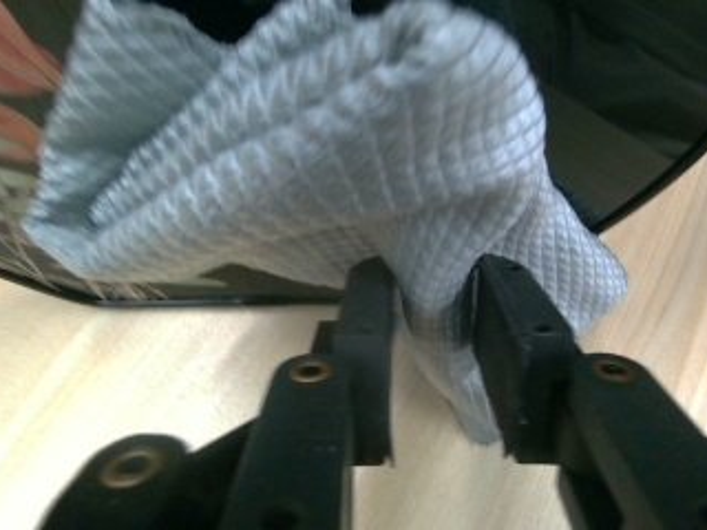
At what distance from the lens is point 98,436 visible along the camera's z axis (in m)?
0.137

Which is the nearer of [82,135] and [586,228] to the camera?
[82,135]

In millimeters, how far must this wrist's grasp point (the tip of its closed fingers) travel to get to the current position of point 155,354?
84

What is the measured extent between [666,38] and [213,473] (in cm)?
9.2

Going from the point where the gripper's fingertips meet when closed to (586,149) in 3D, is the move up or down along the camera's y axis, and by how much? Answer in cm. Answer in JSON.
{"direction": "up", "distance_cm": 3.2}

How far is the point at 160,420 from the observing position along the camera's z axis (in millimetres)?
139

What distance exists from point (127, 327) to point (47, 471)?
0.041 m

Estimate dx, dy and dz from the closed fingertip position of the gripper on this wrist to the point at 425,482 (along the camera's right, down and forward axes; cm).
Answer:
(0.2, 5.4, 2.3)

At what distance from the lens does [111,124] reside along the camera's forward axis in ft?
0.234

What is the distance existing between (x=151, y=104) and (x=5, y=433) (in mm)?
115

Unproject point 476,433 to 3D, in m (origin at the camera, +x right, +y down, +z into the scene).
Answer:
(0.035, 0.049, 0.135)

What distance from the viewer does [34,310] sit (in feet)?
0.485

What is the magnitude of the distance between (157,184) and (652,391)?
7.5cm

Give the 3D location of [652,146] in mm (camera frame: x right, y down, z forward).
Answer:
(60, -24, 91)

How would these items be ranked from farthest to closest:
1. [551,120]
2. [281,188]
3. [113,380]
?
[113,380], [551,120], [281,188]

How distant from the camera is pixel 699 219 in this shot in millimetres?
167

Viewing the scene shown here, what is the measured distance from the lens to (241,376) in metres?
0.143

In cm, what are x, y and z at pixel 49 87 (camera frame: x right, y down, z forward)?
(-4.1, -2.4, 6.9)

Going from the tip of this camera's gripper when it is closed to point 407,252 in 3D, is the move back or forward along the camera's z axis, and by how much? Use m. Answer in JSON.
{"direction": "back", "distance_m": 0.025}

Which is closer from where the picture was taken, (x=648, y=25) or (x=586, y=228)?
(x=648, y=25)

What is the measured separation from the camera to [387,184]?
7.0cm

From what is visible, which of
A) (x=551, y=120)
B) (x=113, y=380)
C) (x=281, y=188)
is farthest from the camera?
(x=113, y=380)

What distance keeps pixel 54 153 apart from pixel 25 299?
0.094 m

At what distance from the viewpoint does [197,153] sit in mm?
71

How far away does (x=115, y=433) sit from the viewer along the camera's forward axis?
0.137 metres

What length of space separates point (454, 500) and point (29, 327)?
132 millimetres

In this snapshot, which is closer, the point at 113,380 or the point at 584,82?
the point at 584,82
